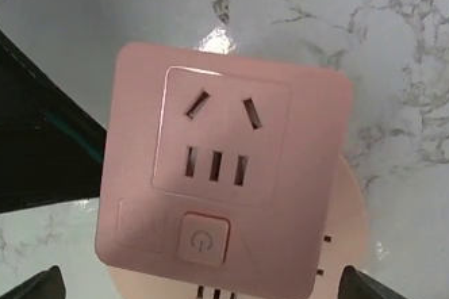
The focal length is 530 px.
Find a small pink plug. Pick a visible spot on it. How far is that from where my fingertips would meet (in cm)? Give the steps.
Where the fingertips would meet: pixel (199, 283), depth ≈ 14.9 cm
Small pink plug: pixel (225, 144), depth ≈ 13.0 cm
Forward = object depth − fingertip depth = 13.0 − 14.9 = -1.9 cm
Right of the fingertips ≈ 0.7 cm
Down from the fingertips ≈ -3.7 cm
Total distance = √(forward² + right² + down²) = √((-1.9)² + 0.7² + (-3.7)²) = 4.2 cm
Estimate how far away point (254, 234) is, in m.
0.133
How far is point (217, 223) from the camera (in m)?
0.133
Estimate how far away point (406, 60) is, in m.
0.200
